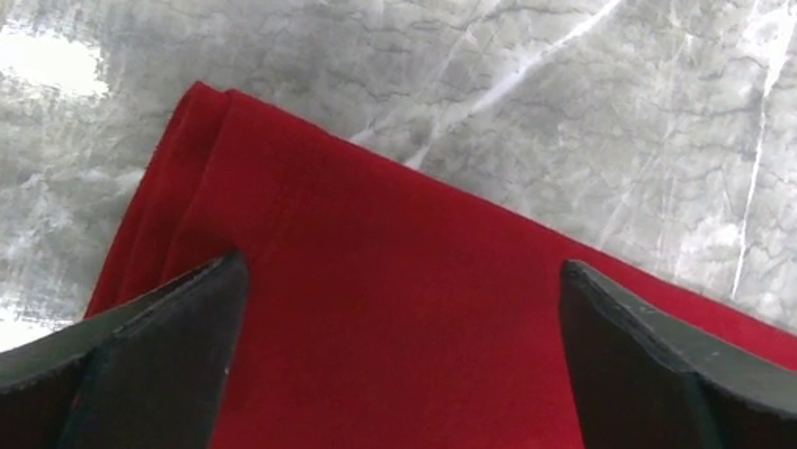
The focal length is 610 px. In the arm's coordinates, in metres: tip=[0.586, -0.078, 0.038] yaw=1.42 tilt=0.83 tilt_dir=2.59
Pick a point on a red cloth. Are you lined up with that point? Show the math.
Red cloth: at (399, 424)
Where the gripper would land if lowered straight down: (377, 256)
Error right in the picture ≈ 0.008 m
Error up in the picture ≈ -0.050 m
Picture right, in the arm's axes = (cos(yaw), sin(yaw)) = (cos(1.42), sin(1.42)) = (0.150, 0.989)
Picture up, in the arm's axes = (-sin(yaw), cos(yaw)) = (-0.989, 0.150)
Move = error right × picture right + error up × picture up = 0.008 × (0.150, 0.989) + (-0.050) × (-0.989, 0.150) = (0.051, 0.000) m
Target = tip + move = (0.586, -0.078) + (0.051, 0.000) = (0.637, -0.078) m
Length of the move = √(0.051² + 0.000²) = 0.051 m
Lined up (within 0.02 m)? 0.051 ≥ 0.02, so no
